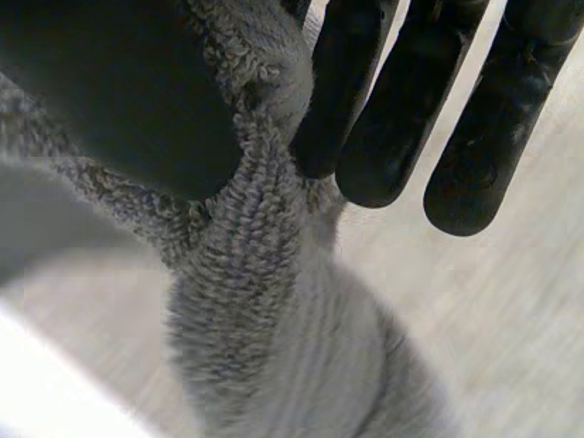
* **true distance the spot at pixel (123,283) to the spot at pixel (433,320):** 0.373 meters
* **lens-to-spot at pixel (495,418) distance:** 0.550 meters
* **range the spot at pixel (409,314) to the spot at pixel (511,400):** 0.128 meters
* **the spot at pixel (543,434) distance from viewpoint:** 0.536 meters
* **the spot at pixel (433,320) depth (from camera):** 0.573 meters
* **the spot at pixel (123,283) or the spot at pixel (511,368) in front:** the spot at pixel (511,368)
* **direct distance the spot at pixel (495,418)–the spot at pixel (511,368):** 0.053 meters
* **measured depth of the spot at pixel (511,400):** 0.548 meters
